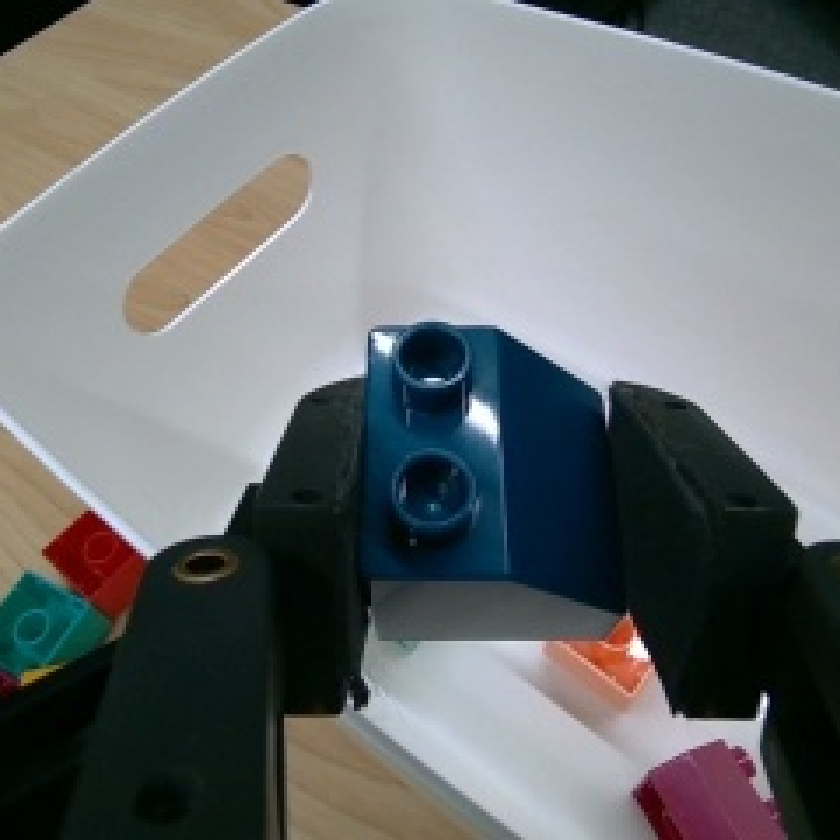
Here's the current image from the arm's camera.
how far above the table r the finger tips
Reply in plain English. The tips are 0.171 m up.
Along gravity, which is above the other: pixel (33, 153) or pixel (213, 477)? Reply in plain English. It's pixel (213, 477).
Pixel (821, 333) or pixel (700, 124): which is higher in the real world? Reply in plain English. It's pixel (700, 124).
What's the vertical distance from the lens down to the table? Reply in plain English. The camera is at 0.269 m.
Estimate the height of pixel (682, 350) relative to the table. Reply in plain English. Its height is 0.047 m.
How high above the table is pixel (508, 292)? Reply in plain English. Its height is 0.036 m.
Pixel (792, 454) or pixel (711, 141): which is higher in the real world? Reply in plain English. It's pixel (711, 141).
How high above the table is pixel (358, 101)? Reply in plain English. It's 0.116 m up.
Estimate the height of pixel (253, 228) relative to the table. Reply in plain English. Its height is 0.000 m.
